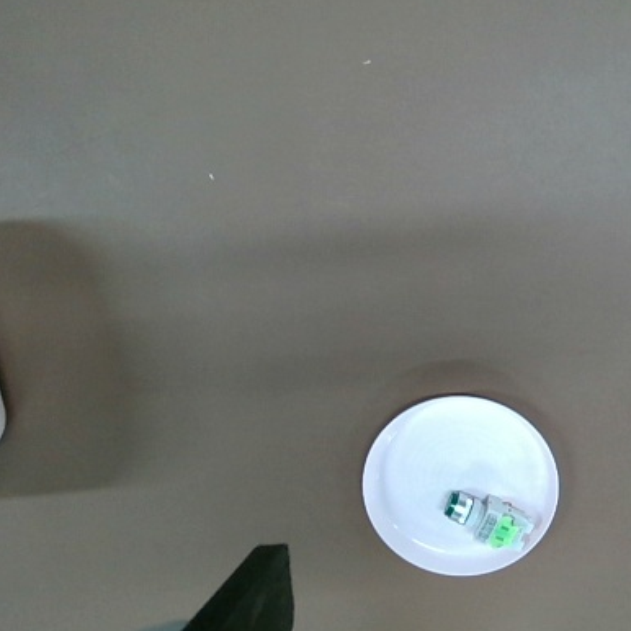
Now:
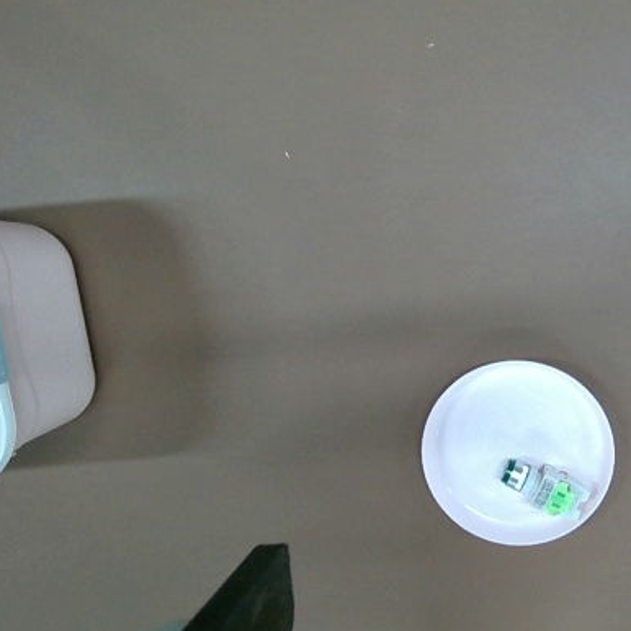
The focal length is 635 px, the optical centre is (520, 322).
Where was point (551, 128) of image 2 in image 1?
[496, 154]
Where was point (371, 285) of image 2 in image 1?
[307, 315]
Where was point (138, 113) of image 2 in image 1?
[40, 126]
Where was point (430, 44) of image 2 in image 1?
[366, 61]
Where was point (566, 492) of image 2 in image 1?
[510, 526]
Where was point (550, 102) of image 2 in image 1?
[494, 127]
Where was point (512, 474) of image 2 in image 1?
[456, 508]
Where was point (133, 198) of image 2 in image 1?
[40, 219]
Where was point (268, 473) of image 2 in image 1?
[203, 505]
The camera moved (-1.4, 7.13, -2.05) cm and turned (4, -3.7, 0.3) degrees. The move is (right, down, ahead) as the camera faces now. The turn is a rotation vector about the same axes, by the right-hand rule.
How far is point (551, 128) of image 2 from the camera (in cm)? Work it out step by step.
Same point in image 1: (496, 154)
Lens distortion: small
Corrected for the turn = (496, 154) rotated by (-4, 3.7, -0.3) degrees = (536, 201)
Shift in y = 201 - 128 = 73 px
Pixels from centre = 201 - 322 = -121 px
Depth = (focal length × move down - pixels from centre × move ahead) / shift = (635 × 7.13 - (-121) × (-2.05)) / 73 = (4527.55 - 248.05) / 73 = 4279.5 / 73 = 58.6 cm
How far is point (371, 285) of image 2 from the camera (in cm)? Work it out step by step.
Same point in image 1: (307, 315)
Lens distortion: small
Corrected for the turn = (307, 315) rotated by (-4, 3.7, -0.3) degrees = (351, 360)
Shift in y = 360 - 285 = 75 px
Pixels from centre = 360 - 322 = 38 px
Depth = (focal length × move down - pixels from centre × move ahead) / shift = (635 × 7.13 - 38 × (-2.05)) / 75 = (4527.55 - (-77.9)) / 75 = 4605.45 / 75 = 61.4 cm
